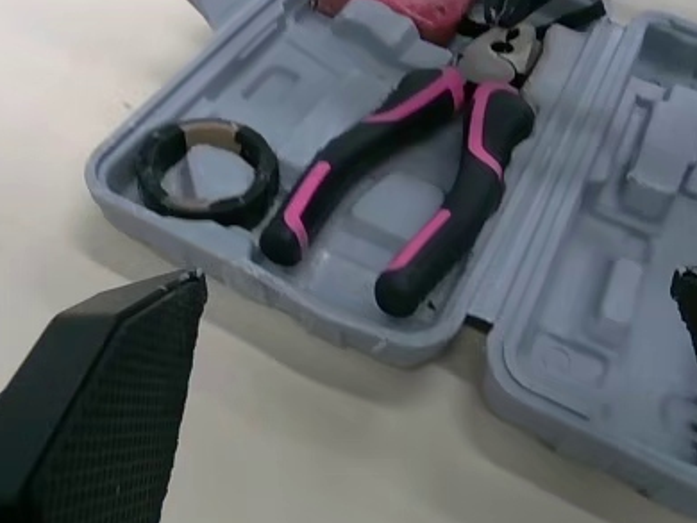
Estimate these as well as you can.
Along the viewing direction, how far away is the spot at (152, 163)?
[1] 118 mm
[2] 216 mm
2
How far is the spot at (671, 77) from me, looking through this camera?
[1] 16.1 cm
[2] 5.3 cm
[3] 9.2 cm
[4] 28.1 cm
4
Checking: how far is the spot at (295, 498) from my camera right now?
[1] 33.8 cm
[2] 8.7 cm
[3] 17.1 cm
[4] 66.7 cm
3
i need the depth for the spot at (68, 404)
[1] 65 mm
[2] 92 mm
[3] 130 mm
1
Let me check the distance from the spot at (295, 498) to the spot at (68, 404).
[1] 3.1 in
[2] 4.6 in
2
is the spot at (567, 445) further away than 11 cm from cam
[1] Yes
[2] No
1
